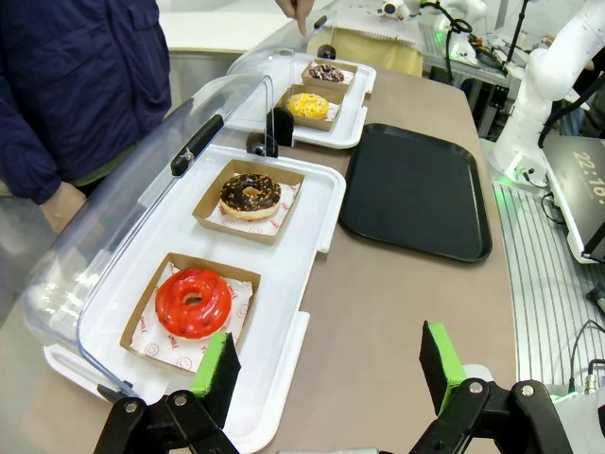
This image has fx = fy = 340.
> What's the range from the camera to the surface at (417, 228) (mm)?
534
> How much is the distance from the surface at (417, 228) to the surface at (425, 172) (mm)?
163
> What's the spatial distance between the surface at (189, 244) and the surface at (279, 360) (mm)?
221
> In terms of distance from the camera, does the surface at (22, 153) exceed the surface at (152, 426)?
Yes
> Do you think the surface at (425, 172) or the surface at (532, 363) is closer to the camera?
surface at (532, 363)
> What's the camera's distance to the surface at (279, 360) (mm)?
361
